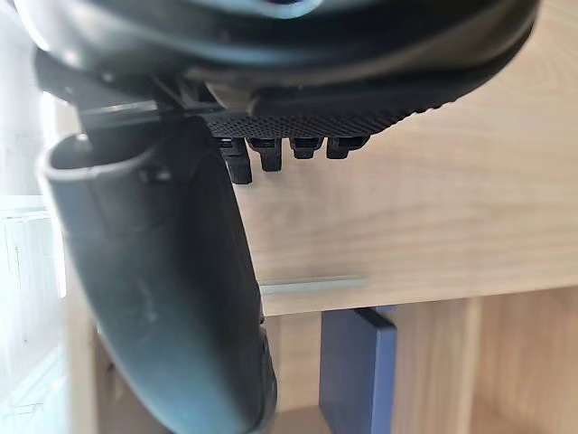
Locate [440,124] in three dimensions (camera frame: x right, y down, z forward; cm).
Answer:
(14.2, -9.2, 26.3)

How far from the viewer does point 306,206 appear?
0.236 meters

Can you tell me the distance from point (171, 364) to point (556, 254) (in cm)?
42.0

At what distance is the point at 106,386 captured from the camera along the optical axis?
22.2 centimetres

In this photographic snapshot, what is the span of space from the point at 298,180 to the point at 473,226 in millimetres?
193

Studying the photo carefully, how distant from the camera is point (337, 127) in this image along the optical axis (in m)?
0.073

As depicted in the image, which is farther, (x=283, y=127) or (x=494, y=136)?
(x=494, y=136)

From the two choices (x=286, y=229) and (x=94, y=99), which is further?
(x=286, y=229)

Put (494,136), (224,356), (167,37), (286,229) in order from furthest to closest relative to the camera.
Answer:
(494,136)
(286,229)
(224,356)
(167,37)

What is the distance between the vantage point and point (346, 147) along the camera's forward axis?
134 mm

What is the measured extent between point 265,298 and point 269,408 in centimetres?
14.0

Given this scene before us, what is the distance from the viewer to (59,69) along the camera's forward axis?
4.7 centimetres

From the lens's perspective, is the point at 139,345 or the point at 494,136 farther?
the point at 494,136

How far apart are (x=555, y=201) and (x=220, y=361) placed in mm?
403

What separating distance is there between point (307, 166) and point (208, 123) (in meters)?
0.172

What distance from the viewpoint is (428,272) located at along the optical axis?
0.891ft

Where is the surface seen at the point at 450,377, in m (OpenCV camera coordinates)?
(0.190, 0.191, 0.327)

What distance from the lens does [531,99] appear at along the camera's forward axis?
0.945ft

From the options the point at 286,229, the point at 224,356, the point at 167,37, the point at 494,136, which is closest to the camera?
the point at 167,37

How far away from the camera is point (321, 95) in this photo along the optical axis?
5.4 centimetres

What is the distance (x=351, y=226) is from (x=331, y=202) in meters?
0.029

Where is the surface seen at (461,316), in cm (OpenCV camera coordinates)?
(19.5, 11.3, 31.5)

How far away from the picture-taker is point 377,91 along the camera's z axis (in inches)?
2.17
